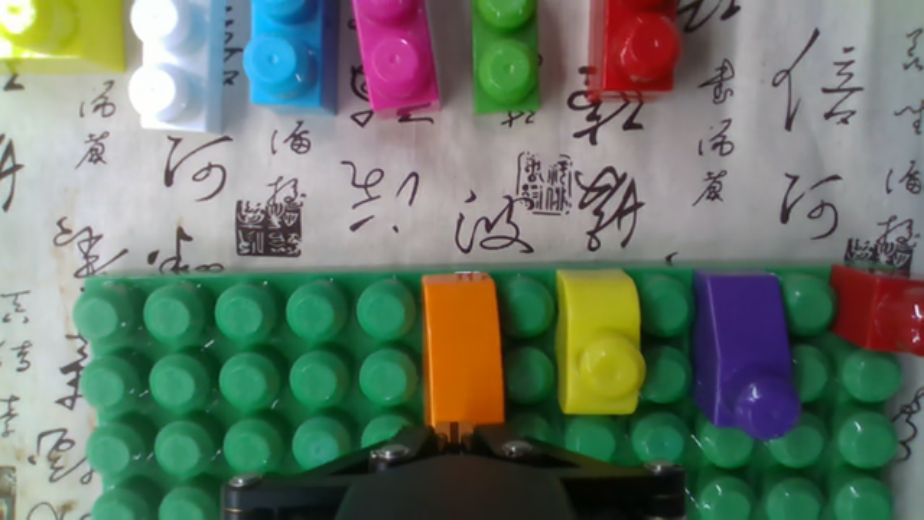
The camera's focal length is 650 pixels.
So how long's the orange brick near (464, 367)? [millimetres]
=> 64 mm or so.
Determine the physical width of the orange brick near (464, 367). [millimetres]
=> 32 mm or so.
Distance of the orange brick near (464, 367) from the lens? [millimetres]
=> The camera is 280 mm from the orange brick near (464, 367).
How far do you reckon the blue brick near (290, 52) is from the orange brick near (464, 367)? [millimetres]
=> ~148 mm
How far into the scene is the green brick near (506, 28), counting from the camera? [millimetres]
=> Roughly 291 mm.
